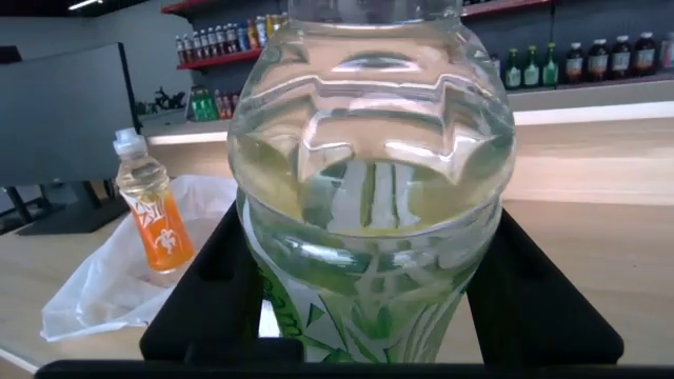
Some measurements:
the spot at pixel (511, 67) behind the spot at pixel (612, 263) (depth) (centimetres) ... 137.9
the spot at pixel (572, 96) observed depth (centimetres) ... 48.2
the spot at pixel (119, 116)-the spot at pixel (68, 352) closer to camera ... spot at pixel (68, 352)
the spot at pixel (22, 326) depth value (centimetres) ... 49.9
